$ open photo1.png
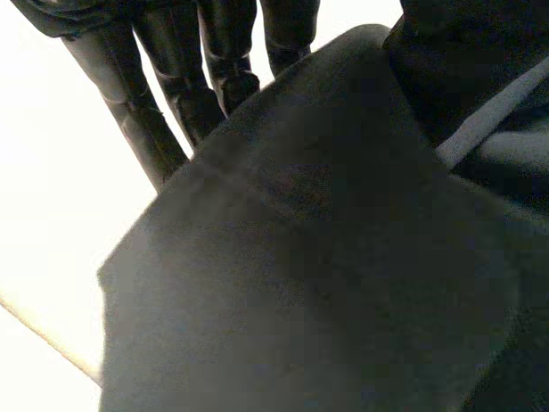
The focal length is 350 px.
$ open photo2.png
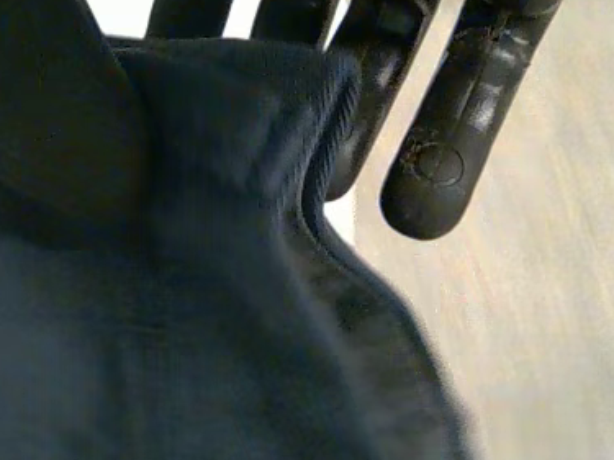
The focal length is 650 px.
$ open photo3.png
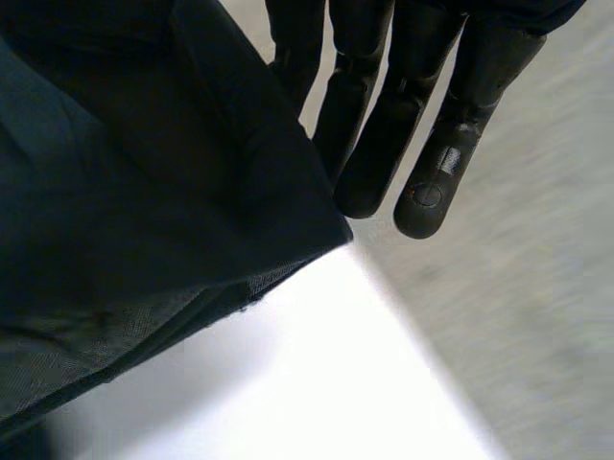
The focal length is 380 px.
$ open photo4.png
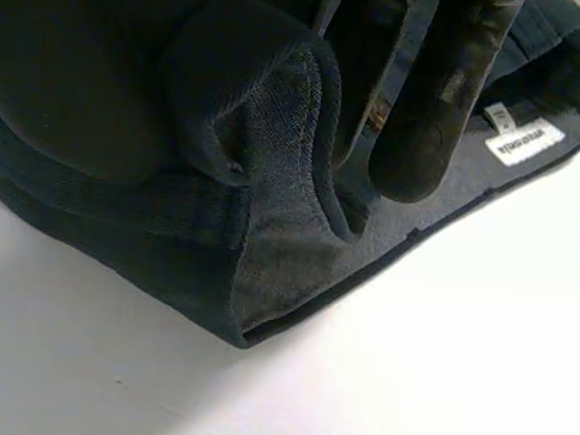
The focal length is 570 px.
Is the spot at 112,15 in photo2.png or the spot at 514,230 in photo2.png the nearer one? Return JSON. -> {"answer": "spot at 112,15 in photo2.png"}
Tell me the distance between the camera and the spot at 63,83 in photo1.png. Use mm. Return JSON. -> {"answer_mm": 540}
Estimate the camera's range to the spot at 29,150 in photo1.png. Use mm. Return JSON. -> {"answer_mm": 546}
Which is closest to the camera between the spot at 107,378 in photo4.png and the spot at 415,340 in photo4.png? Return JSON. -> {"answer": "spot at 107,378 in photo4.png"}
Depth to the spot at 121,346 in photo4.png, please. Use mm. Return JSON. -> {"answer_mm": 142}
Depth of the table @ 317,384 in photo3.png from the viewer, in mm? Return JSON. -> {"answer_mm": 342}
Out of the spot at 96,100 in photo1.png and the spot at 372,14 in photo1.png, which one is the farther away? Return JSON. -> {"answer": "spot at 372,14 in photo1.png"}
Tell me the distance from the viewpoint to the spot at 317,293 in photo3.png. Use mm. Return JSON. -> {"answer_mm": 450}
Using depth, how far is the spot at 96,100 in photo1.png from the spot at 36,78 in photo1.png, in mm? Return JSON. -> {"answer_mm": 86}
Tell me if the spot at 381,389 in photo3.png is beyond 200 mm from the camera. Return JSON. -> {"answer": true}
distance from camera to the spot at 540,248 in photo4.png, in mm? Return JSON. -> {"answer_mm": 263}
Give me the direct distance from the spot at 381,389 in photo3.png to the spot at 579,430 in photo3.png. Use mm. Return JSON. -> {"answer_mm": 309}
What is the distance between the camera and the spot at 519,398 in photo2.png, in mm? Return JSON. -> {"answer_mm": 668}
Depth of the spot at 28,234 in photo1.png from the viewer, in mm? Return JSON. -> {"answer_mm": 569}
